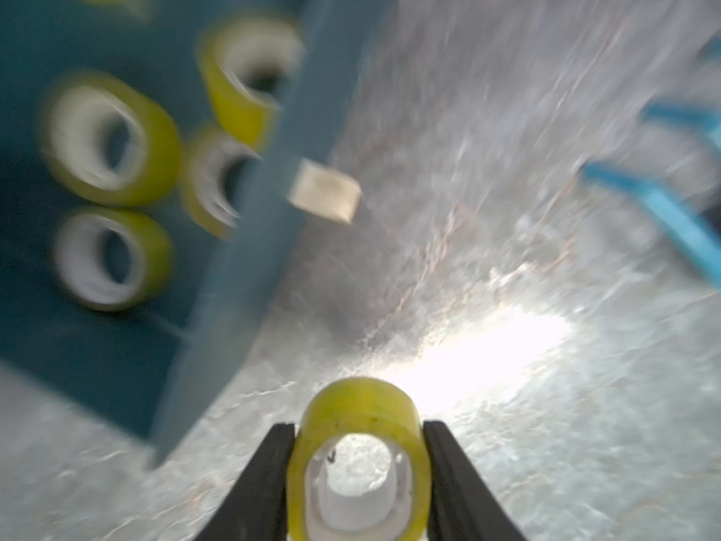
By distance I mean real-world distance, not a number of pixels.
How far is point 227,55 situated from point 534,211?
0.14 metres

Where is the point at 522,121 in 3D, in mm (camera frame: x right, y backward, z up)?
(70, -133, 60)

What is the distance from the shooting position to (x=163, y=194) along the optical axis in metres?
0.14

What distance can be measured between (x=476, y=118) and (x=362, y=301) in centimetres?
9.2

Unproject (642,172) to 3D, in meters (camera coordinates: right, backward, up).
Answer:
(0.121, -0.133, 0.039)

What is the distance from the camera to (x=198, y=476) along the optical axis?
6.44 inches

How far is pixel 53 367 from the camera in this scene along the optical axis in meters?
0.10

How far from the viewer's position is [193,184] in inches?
5.00

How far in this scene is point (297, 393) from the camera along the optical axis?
0.15m

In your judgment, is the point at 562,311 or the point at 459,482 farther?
the point at 562,311

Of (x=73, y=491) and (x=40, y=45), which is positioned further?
(x=73, y=491)

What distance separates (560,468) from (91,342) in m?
0.22

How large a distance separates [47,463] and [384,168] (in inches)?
9.47

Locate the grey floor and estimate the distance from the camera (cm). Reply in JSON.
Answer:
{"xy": [522, 421], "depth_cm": 15.0}

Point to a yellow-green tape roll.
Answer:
(359,402)

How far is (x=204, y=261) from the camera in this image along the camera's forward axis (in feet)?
0.48

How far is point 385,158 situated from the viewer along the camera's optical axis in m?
0.14

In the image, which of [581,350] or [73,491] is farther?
[73,491]

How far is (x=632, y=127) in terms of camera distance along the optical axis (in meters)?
0.13
